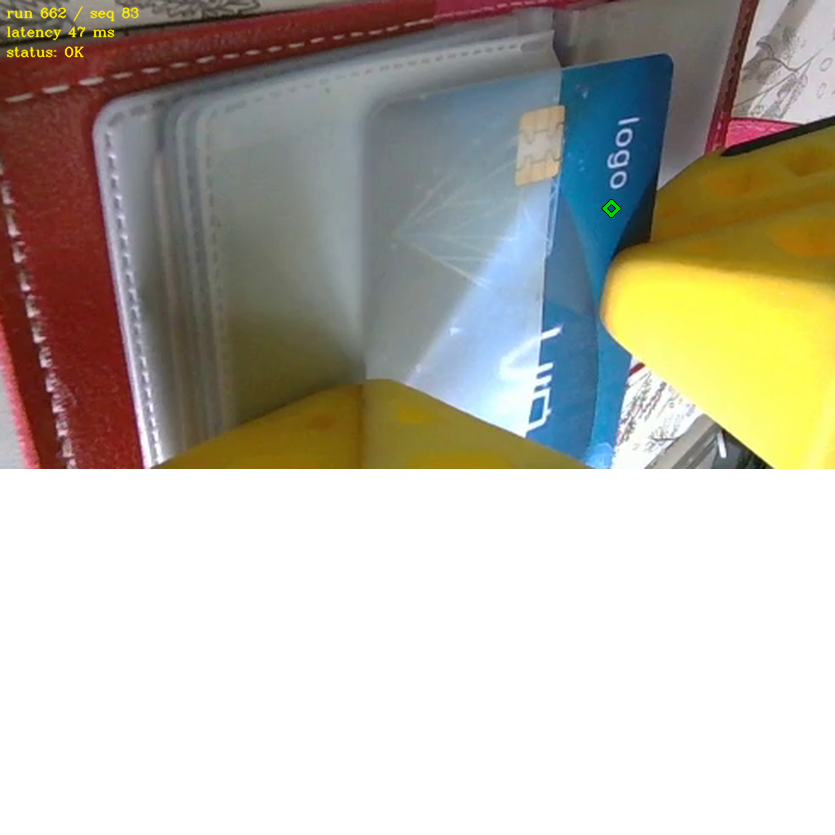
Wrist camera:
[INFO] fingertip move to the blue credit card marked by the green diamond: Right: 4.0 centimetres, up: 2.0 centimetres and forward: 2.4 centimetres
